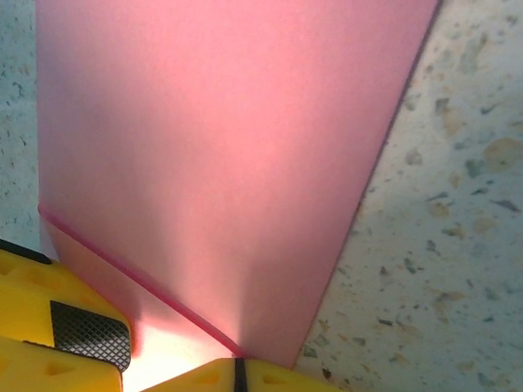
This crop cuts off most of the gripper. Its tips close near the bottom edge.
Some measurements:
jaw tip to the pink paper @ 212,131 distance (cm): 6
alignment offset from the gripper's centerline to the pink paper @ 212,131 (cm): 1 to the left, 6 up
